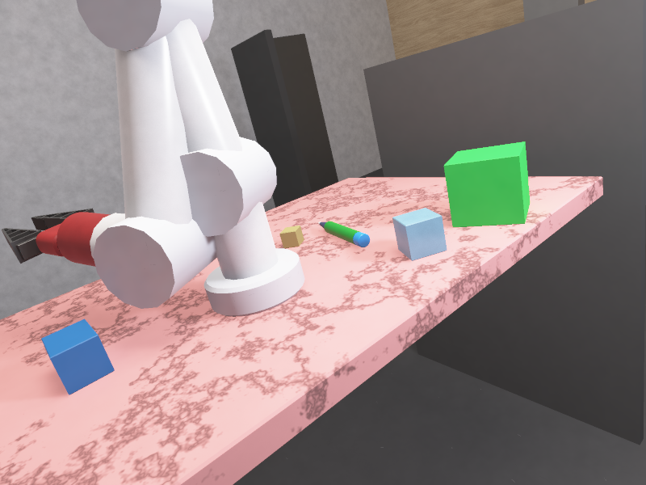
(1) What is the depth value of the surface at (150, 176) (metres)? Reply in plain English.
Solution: The depth is 0.401m.
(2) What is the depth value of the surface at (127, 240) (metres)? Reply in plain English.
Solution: The depth is 0.389m.
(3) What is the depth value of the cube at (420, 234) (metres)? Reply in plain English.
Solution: The depth is 0.482m.
